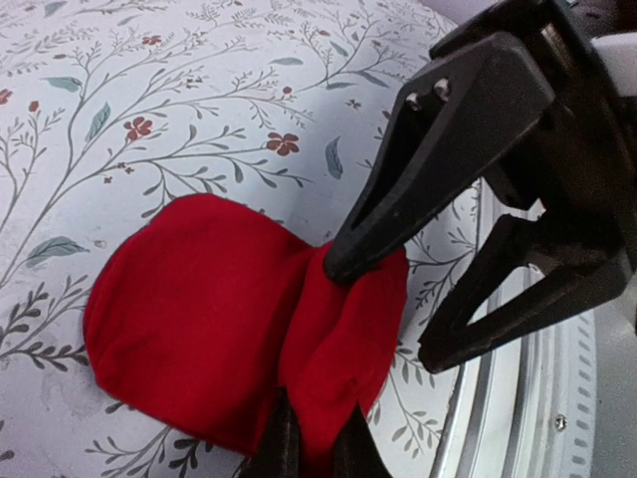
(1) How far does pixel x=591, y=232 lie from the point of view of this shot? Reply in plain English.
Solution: Pixel x=591, y=232 is at a depth of 9 centimeters.
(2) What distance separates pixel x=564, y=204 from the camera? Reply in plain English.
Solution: Measured from the camera, pixel x=564, y=204 is 10 centimeters away.
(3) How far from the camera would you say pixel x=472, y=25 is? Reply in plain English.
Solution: The depth of pixel x=472, y=25 is 9 centimeters.
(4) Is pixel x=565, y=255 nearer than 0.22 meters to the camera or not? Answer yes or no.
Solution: yes
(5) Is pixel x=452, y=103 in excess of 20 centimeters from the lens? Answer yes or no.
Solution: no
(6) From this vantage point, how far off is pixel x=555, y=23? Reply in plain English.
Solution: Measured from the camera, pixel x=555, y=23 is 6 centimeters away.
